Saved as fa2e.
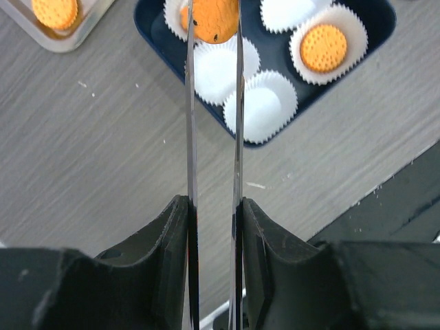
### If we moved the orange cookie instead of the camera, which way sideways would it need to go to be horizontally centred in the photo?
left

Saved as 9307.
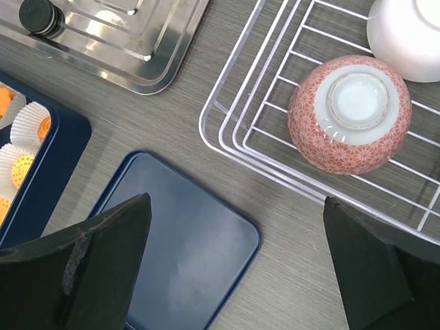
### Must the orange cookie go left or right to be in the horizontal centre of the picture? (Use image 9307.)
right

